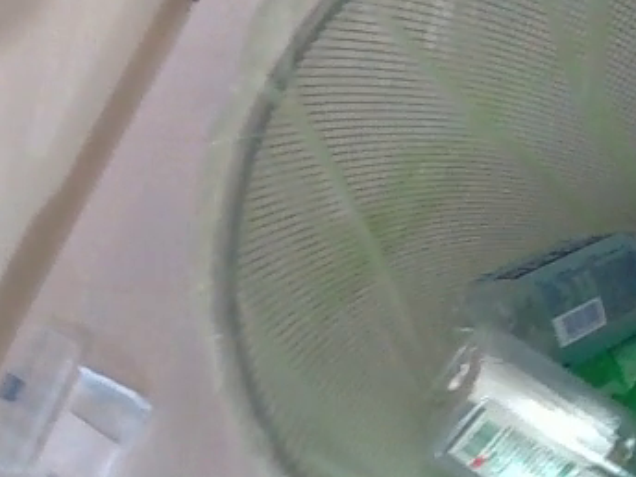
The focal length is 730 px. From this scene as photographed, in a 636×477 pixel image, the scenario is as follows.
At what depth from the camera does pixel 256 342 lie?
0.760 ft

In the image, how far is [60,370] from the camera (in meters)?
0.634

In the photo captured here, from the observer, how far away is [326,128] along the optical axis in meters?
0.282

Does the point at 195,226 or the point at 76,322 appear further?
the point at 76,322

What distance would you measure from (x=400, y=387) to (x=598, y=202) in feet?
0.510

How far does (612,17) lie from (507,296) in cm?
13.1

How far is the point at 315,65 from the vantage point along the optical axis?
0.272 metres

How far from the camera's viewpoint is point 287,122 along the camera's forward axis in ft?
0.882

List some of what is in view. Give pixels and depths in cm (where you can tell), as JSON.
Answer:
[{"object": "bin", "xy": [307, 145], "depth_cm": 27.6}, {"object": "clear bottle", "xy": [548, 446]}]

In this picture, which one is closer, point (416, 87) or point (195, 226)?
point (195, 226)

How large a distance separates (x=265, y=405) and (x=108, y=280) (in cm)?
48.9

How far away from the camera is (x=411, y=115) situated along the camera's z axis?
311mm

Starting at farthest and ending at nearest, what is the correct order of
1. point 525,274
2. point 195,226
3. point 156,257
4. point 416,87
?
point 156,257 → point 525,274 → point 416,87 → point 195,226

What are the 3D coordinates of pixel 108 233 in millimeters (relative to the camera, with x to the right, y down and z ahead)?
(-202, -4, 695)

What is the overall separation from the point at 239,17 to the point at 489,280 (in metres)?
0.464

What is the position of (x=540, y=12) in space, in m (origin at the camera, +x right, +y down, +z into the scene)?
(0.088, -0.089, 0.300)

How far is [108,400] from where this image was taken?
60.2cm

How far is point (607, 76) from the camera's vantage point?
13.01 inches
